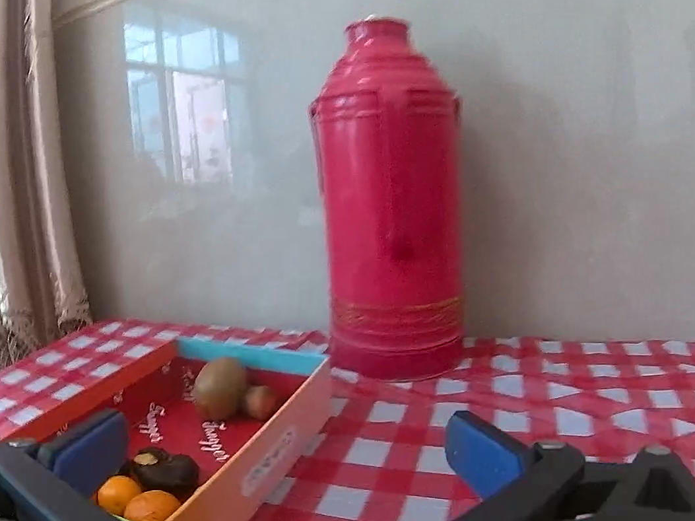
Determine the physical width of the kiwi @ column 221, row 379. Use centimetres.
Answer: Around 4.5 cm across.
Checking: how far is the box @ column 243, row 456 from the small round orange fruit @ column 152, row 507 (centimetres)?
Answer: Approximately 6.3 cm.
Which one is deeper in the image, the small round orange fruit @ column 152, row 507 or the kiwi @ column 221, row 379?
Answer: I think the kiwi.
